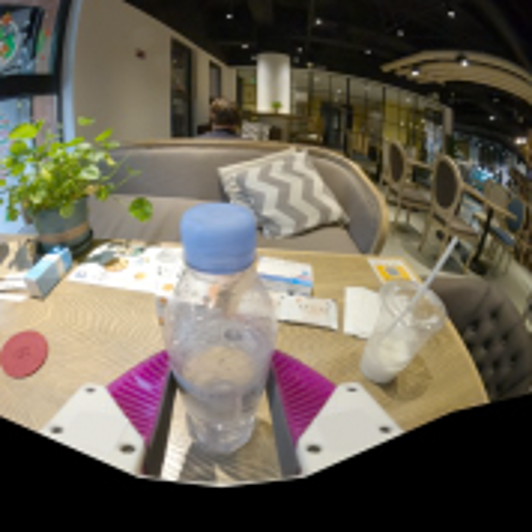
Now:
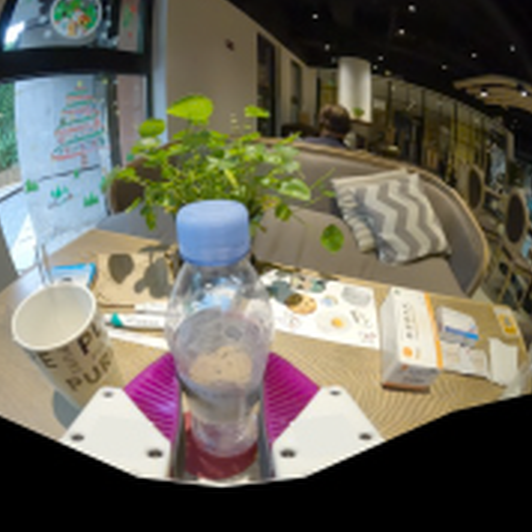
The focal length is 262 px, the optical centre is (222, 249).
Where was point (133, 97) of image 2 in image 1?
[45, 116]
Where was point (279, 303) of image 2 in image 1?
[98, 265]
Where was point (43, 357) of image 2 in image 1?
out of view
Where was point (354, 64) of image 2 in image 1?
[272, 59]
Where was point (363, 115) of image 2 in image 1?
[281, 108]
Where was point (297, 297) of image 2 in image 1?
[115, 260]
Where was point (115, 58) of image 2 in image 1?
[30, 81]
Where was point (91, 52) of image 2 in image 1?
[9, 79]
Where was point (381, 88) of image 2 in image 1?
[302, 80]
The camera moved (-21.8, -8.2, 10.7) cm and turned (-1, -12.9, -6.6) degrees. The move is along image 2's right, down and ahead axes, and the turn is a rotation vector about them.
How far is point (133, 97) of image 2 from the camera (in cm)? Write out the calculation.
Same point in image 1: (45, 116)
Lens distortion: too large to triangulate
Depth ≈ 137.1 cm
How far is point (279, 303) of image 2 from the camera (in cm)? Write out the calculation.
Same point in image 1: (98, 265)
Lens distortion: too large to triangulate
Depth ≈ 39.7 cm
